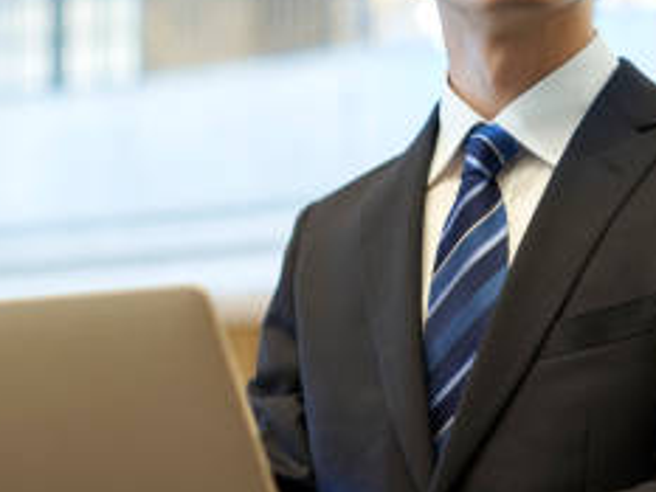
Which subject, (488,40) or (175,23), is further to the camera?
(175,23)

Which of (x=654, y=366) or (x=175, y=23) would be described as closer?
(x=654, y=366)

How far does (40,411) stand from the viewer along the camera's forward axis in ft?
4.29

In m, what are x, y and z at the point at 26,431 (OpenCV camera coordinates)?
(-0.20, 0.12, 1.32)

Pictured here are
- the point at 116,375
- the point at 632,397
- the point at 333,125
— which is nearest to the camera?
the point at 116,375

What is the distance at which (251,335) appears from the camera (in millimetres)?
16600

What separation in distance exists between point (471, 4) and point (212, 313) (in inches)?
30.2

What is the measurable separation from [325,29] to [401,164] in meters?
12.9

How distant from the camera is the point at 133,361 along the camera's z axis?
1.25 metres

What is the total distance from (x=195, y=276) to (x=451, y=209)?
12.8 meters

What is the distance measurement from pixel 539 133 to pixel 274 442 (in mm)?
402

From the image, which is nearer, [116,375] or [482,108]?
[116,375]

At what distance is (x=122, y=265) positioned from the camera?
1446cm

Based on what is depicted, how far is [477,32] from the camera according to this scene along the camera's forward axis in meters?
1.93

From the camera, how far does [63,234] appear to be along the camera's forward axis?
14582mm

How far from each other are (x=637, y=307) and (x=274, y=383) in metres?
0.47

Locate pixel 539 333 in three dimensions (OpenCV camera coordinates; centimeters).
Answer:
(18, 8, 175)

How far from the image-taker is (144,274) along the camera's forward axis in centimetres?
1444

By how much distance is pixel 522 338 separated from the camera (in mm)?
1753

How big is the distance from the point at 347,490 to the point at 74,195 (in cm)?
1284

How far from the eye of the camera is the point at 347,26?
14.8m

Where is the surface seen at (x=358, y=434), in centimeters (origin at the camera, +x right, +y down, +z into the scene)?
(3, 17, 187)

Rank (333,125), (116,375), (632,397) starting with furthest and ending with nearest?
1. (333,125)
2. (632,397)
3. (116,375)
